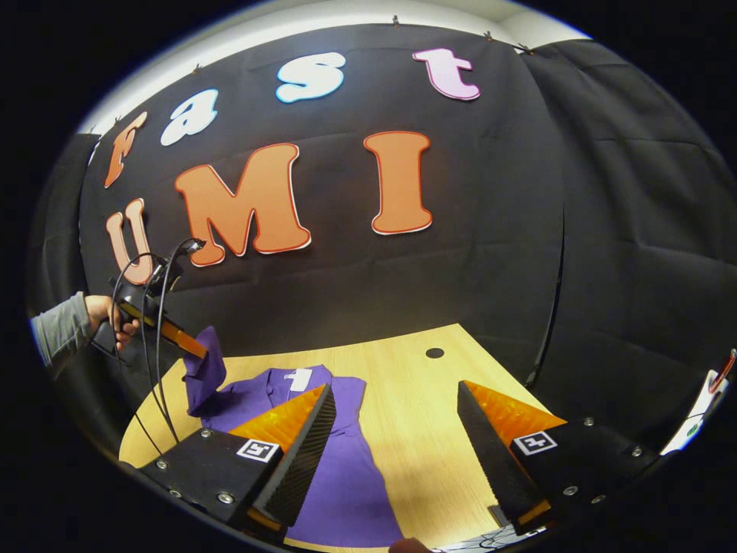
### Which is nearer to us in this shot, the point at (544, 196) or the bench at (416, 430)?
The bench at (416, 430).

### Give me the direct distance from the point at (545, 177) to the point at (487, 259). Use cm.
roughly 36.6 centimeters

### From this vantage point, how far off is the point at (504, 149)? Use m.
It's about 0.528 meters away.

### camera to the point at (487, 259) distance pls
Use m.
That's 0.688 meters.

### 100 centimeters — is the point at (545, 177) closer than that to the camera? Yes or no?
yes

